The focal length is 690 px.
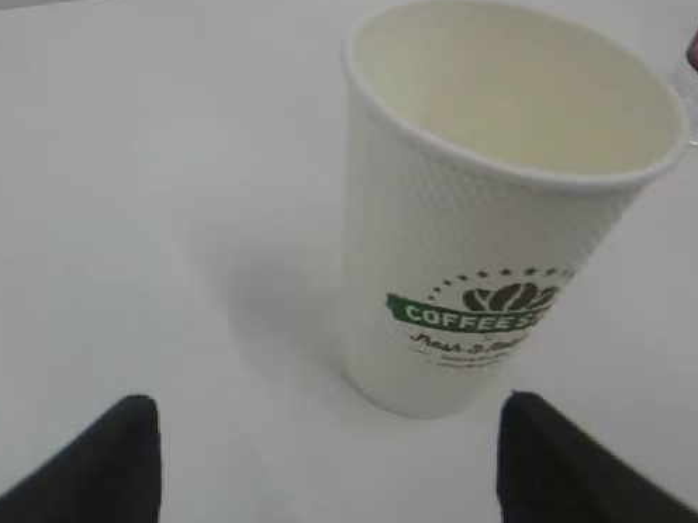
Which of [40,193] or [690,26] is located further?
[690,26]

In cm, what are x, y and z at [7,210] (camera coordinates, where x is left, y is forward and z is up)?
(14.4, 28.7, 2.2)

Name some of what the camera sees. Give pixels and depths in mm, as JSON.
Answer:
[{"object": "cup", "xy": [501, 218], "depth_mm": 159}]

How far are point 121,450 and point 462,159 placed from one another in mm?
92

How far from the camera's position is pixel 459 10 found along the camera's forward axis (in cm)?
21.5

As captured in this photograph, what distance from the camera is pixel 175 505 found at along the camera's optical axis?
0.672 feet

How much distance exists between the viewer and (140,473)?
0.103 meters

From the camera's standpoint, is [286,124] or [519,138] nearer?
[519,138]

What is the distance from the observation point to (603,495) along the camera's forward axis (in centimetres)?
8.4

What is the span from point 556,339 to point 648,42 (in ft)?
1.008

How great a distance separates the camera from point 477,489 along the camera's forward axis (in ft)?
0.736

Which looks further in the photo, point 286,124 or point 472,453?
point 286,124

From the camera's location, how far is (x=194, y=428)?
0.225 m

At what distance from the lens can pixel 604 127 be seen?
200 millimetres

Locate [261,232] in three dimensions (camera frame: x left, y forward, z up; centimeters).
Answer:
(3.8, 29.9, 1.3)

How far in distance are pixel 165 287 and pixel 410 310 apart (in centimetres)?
11.5

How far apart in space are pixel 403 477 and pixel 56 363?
0.123 m

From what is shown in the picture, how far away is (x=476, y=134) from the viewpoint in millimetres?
239
